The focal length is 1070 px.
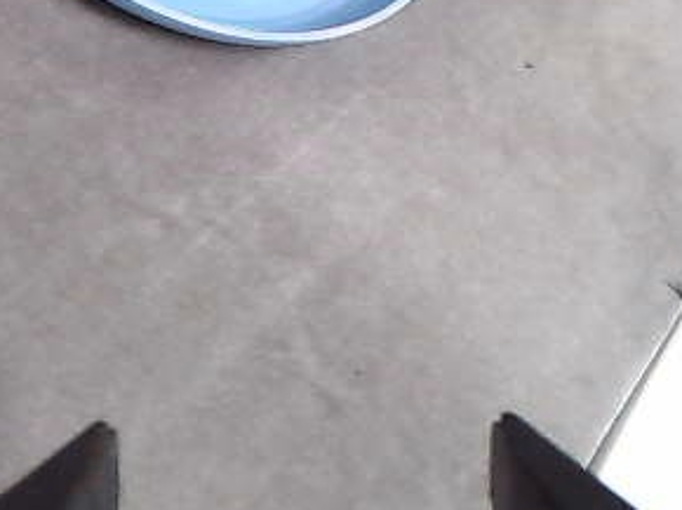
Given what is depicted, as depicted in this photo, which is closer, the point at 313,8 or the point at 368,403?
the point at 368,403

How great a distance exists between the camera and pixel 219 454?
0.308 meters

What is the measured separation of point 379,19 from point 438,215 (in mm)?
72

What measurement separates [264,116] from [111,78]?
0.053 meters

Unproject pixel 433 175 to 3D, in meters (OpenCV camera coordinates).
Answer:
(0.034, -0.029, 0.385)

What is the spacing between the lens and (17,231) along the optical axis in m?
0.302

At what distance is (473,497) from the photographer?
34.4cm

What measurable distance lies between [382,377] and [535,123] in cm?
13.5

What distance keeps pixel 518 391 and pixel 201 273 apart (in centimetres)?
11.8

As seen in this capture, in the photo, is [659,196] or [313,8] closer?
[313,8]

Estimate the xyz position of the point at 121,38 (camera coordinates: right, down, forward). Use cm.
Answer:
(-7.2, -7.1, 34.3)

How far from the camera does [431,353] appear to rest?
35.6 cm

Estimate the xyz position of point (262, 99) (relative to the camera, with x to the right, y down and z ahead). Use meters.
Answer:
(-0.027, -0.053, 0.361)

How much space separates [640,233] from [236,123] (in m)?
0.172

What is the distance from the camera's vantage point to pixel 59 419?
0.949 ft

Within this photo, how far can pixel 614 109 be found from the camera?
0.445 meters

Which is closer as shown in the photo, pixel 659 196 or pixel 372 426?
pixel 372 426

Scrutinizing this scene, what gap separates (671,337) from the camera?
41.1cm

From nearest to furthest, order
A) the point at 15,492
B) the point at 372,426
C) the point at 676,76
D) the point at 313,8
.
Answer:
1. the point at 15,492
2. the point at 372,426
3. the point at 313,8
4. the point at 676,76

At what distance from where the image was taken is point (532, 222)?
0.399 meters

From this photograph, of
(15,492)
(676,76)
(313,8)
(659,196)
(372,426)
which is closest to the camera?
(15,492)

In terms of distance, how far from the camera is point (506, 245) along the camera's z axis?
38.9 centimetres

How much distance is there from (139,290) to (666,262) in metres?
0.218
